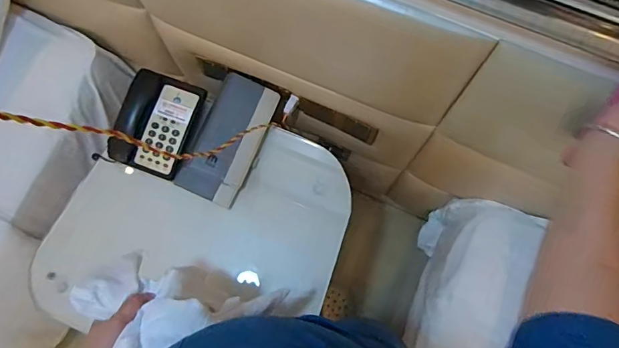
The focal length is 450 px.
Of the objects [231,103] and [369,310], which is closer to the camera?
[231,103]

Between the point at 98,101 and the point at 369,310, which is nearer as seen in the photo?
the point at 98,101

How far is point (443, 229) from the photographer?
46.53 inches

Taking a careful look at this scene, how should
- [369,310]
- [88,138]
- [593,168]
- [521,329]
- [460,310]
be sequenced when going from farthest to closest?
[369,310] → [88,138] → [460,310] → [593,168] → [521,329]

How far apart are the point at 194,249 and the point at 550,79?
0.739m

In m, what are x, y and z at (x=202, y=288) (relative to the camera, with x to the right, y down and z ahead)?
(-0.204, 0.220, 0.868)

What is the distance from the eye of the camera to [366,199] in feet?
5.069

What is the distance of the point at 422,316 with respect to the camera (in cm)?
99.4

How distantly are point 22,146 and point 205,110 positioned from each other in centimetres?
53.8

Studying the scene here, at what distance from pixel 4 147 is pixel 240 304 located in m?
0.865

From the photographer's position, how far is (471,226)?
996 mm

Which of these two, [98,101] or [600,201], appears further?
[98,101]

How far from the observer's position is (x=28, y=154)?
46.89 inches

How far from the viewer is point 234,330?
16.44 inches

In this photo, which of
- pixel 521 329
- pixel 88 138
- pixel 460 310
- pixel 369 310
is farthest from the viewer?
pixel 369 310

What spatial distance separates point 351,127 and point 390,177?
16.55 inches

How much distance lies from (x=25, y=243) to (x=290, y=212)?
2.197ft

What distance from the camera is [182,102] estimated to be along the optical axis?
3.189 feet

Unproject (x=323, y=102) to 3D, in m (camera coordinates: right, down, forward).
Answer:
(0.032, -0.161, 1.015)

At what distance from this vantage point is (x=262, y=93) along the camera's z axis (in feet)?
3.287

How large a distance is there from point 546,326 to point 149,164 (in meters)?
0.803

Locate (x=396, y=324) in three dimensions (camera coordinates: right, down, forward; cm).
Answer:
(25.8, 44.9, 134.9)

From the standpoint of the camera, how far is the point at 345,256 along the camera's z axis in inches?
59.11
